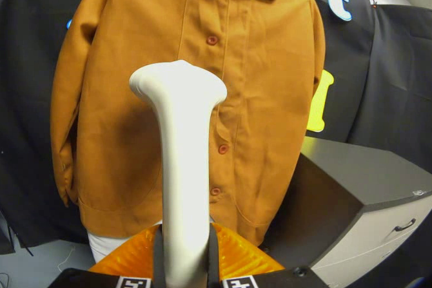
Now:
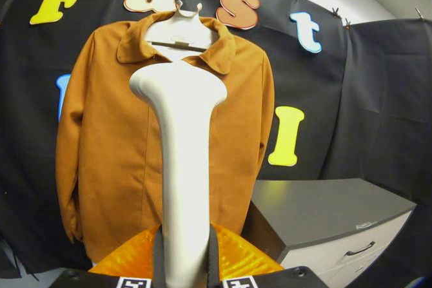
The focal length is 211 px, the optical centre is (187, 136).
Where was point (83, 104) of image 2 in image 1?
[98, 18]
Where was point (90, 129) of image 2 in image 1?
[103, 45]
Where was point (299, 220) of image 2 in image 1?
[358, 180]
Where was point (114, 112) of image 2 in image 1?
[138, 24]
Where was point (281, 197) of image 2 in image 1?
[329, 154]
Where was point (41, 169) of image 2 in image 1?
[42, 123]
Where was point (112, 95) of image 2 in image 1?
[137, 5]
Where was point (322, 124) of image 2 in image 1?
[350, 92]
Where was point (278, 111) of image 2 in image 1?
hidden
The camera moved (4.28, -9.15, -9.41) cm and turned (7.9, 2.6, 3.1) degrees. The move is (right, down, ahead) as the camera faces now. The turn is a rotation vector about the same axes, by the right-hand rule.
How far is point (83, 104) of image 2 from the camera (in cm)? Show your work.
Match in image 1: (98, 18)
Lens distortion: too large to triangulate
Depth ≈ 36.6 cm
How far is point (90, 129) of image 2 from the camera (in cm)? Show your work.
Match in image 1: (103, 45)
Lens distortion: too large to triangulate
Depth ≈ 36.1 cm
